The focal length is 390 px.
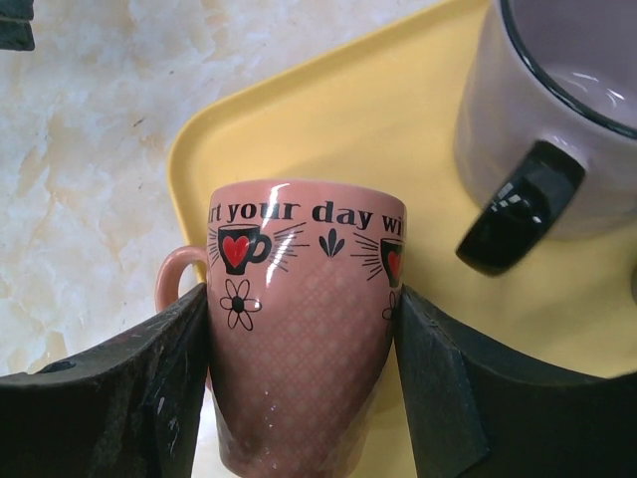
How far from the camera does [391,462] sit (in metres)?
0.150

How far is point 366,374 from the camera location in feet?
0.372

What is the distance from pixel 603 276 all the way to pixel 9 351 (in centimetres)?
27.0

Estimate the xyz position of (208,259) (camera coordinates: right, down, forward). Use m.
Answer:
(-0.034, 0.005, 0.122)

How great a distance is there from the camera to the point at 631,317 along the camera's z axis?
0.151m

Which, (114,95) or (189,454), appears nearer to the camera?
(189,454)

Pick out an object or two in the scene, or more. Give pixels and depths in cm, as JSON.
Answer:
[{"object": "pink printed cup", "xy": [297, 378], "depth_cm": 10.6}]

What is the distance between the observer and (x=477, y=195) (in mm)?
159

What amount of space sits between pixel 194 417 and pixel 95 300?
0.330 feet

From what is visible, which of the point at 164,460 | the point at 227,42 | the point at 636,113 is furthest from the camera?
the point at 227,42

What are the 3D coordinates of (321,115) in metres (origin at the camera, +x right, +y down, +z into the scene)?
(0.002, -0.063, 0.193)

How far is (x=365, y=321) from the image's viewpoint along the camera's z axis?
111 mm

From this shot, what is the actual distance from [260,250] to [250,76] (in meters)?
0.138

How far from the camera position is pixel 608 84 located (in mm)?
158

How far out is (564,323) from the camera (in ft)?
0.506

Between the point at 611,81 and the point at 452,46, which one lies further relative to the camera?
the point at 452,46

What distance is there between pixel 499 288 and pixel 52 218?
0.220 meters

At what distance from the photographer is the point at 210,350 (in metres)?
0.130
